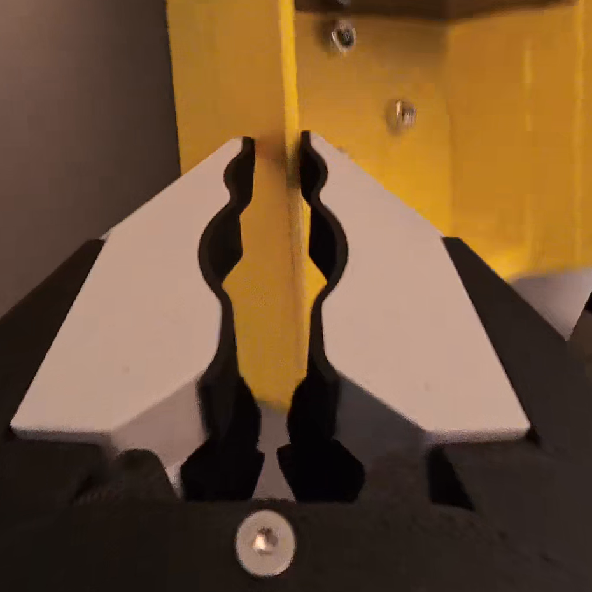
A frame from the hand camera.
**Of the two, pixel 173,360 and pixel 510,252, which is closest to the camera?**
pixel 173,360

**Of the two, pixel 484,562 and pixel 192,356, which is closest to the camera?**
pixel 484,562

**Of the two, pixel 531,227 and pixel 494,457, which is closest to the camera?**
pixel 494,457

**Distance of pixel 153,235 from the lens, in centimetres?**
9.5

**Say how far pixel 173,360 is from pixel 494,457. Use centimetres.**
4.3

